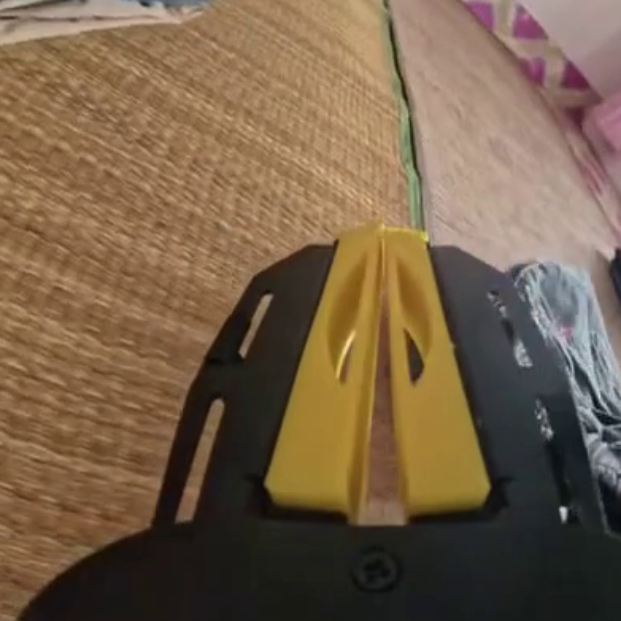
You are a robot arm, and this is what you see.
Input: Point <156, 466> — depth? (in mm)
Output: Approx. 222mm
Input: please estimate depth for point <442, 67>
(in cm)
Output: Approx. 91.0cm
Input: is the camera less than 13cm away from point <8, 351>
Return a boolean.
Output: False
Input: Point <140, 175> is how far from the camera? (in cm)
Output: Approx. 28.6cm
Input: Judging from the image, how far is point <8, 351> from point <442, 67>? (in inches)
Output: Approx. 40.4in
